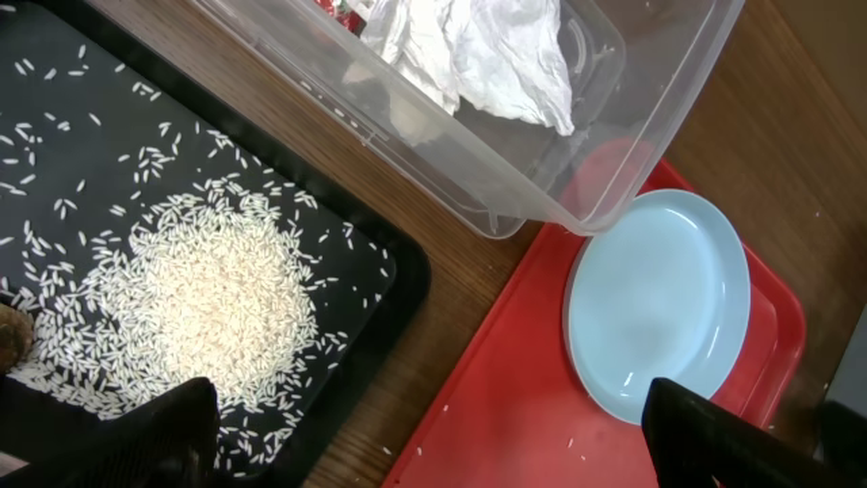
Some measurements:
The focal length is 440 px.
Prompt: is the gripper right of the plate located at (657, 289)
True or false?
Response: False

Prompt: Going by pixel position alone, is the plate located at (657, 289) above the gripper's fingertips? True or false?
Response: True

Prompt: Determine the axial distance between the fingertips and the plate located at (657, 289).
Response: 23.7 cm

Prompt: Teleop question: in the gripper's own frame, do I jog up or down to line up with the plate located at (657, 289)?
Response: Down

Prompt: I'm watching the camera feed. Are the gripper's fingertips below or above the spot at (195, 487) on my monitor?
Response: Above

